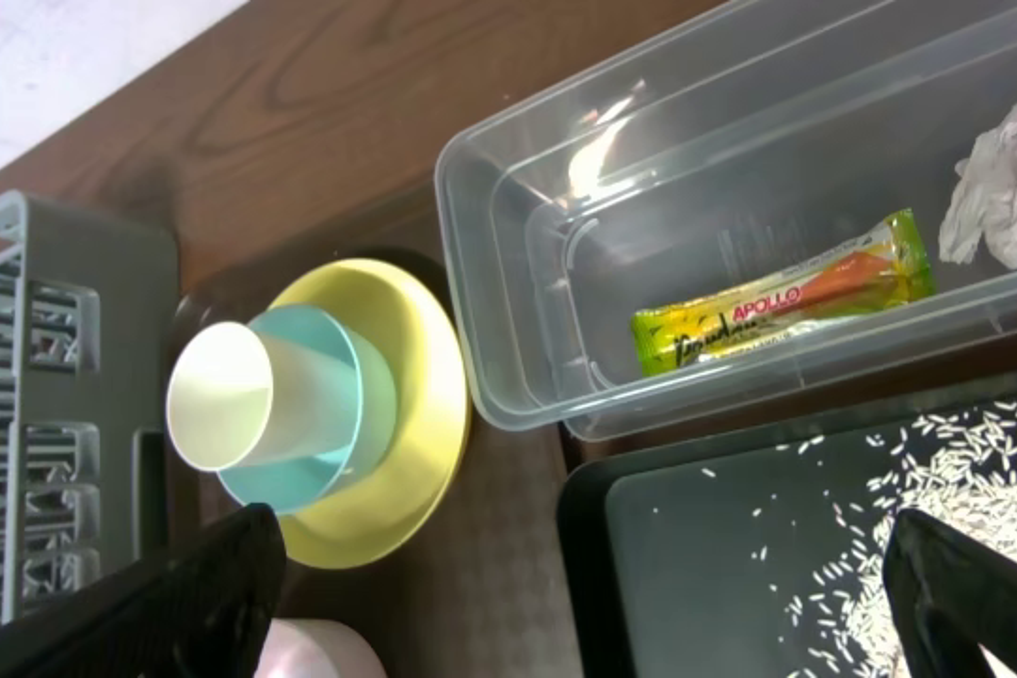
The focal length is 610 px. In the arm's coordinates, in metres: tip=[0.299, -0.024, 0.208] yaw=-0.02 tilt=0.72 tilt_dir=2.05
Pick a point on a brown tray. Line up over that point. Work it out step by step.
Brown tray: at (458, 605)
Going straight down, the gripper lands at: (753, 493)
Error right in the image ≈ -0.159 m
Error up in the image ≈ -0.065 m
Image right, in the arm's axes = (cos(yaw), sin(yaw)) = (cos(-0.02), sin(-0.02)) = (1.000, -0.020)
Image up, in the arm's axes = (-sin(yaw), cos(yaw)) = (0.020, 1.000)
Move = error right × image right + error up × image up = -0.159 × (1.000, -0.020) + (-0.065) × (0.020, 1.000) = (-0.160, -0.062) m
Goal = tip + move = (0.299, -0.024) + (-0.160, -0.062) = (0.139, -0.086) m
Distance to move = √((-0.160)² + (-0.062)²) = 0.172 m
Already lined up (within 0.02 m)? 0.172 ≥ 0.02, so no
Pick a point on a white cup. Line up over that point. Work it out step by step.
White cup: at (262, 394)
Going straight down, the gripper lands at: (753, 493)
Error right in the image ≈ -0.236 m
Error up in the image ≈ 0.046 m
Image right, in the arm's axes = (cos(yaw), sin(yaw)) = (cos(-0.02), sin(-0.02)) = (1.000, -0.020)
Image up, in the arm's axes = (-sin(yaw), cos(yaw)) = (0.020, 1.000)
Move = error right × image right + error up × image up = -0.236 × (1.000, -0.020) + 0.046 × (0.020, 1.000) = (-0.235, 0.051) m
Goal = tip + move = (0.299, -0.024) + (-0.235, 0.051) = (0.064, 0.027) m
Distance to move = √((-0.235)² + 0.051²) = 0.240 m
Already lined up (within 0.02 m)? 0.240 ≥ 0.02, so no
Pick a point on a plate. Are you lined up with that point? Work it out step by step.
Plate: at (358, 524)
Going straight down, the gripper lands at: (753, 493)
Error right in the image ≈ -0.228 m
Error up in the image ≈ -0.026 m
Image right, in the arm's axes = (cos(yaw), sin(yaw)) = (cos(-0.02), sin(-0.02)) = (1.000, -0.020)
Image up, in the arm's axes = (-sin(yaw), cos(yaw)) = (0.020, 1.000)
Move = error right × image right + error up × image up = -0.228 × (1.000, -0.020) + (-0.026) × (0.020, 1.000) = (-0.229, -0.021) m
Goal = tip + move = (0.299, -0.024) + (-0.229, -0.021) = (0.070, -0.045) m
Distance to move = √((-0.229)² + (-0.021)²) = 0.230 m
Lined up (within 0.02 m)? 0.230 ≥ 0.02, so no
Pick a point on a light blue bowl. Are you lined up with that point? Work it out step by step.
Light blue bowl: at (290, 483)
Going straight down, the gripper lands at: (753, 493)
Error right in the image ≈ -0.257 m
Error up in the image ≈ -0.001 m
Image right, in the arm's axes = (cos(yaw), sin(yaw)) = (cos(-0.02), sin(-0.02)) = (1.000, -0.020)
Image up, in the arm's axes = (-sin(yaw), cos(yaw)) = (0.020, 1.000)
Move = error right × image right + error up × image up = -0.257 × (1.000, -0.020) + (-0.001) × (0.020, 1.000) = (-0.257, 0.004) m
Goal = tip + move = (0.299, -0.024) + (-0.257, 0.004) = (0.042, -0.020) m
Distance to move = √((-0.257)² + 0.004²) = 0.257 m
Lined up (within 0.02 m)? 0.257 ≥ 0.02, so no
